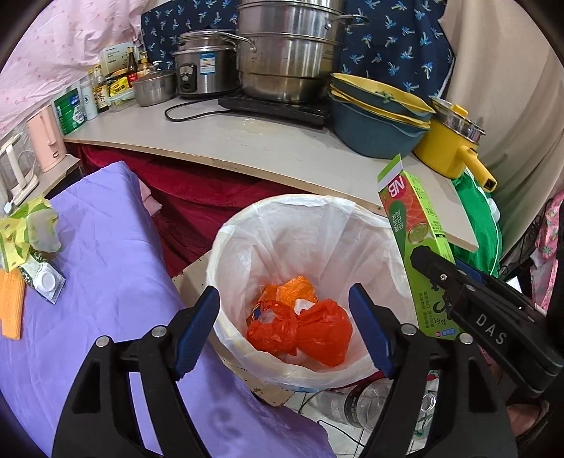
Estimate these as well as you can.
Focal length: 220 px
pixel (192, 236) distance from viewpoint = 71.1 centimetres.
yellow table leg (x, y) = Can't see any yellow table leg.
the wooden counter at pixel (264, 148) depth = 37.6 centimetres.
distance from the white bag at pixel (247, 229) to pixel (269, 338) = 15.5 centimetres.
larger camera distance pixel (218, 366) or pixel (336, 124) = Pixel (336, 124).
sensor-to-small carton at pixel (430, 270) distance = 12.3 centimetres.
